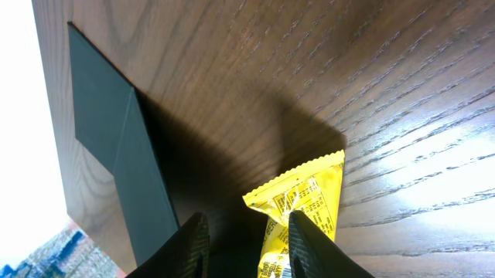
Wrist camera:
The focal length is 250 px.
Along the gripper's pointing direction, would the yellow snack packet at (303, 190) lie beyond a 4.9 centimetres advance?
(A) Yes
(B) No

B

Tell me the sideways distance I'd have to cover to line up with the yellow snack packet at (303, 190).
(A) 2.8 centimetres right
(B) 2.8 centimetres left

A

